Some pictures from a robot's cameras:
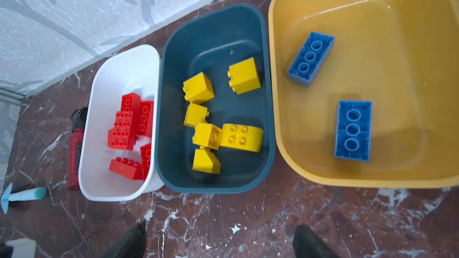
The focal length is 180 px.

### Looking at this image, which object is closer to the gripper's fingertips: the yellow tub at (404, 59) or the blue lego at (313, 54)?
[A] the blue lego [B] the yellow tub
A

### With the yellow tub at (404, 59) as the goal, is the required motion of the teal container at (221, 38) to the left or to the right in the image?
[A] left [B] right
B

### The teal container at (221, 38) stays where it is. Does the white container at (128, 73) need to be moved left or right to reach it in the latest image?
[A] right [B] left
A

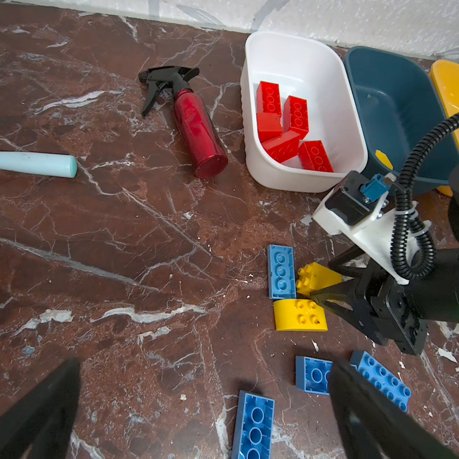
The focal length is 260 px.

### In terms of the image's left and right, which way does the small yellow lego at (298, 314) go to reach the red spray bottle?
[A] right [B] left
B

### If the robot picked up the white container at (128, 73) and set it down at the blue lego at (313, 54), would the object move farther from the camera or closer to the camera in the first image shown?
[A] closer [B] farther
A

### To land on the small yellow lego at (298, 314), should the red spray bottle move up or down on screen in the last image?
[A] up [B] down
B

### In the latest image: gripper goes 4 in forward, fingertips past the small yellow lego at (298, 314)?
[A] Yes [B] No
B

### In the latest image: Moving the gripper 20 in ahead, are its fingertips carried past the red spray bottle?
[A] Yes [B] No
A

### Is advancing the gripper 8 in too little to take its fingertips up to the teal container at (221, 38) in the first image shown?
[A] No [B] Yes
B

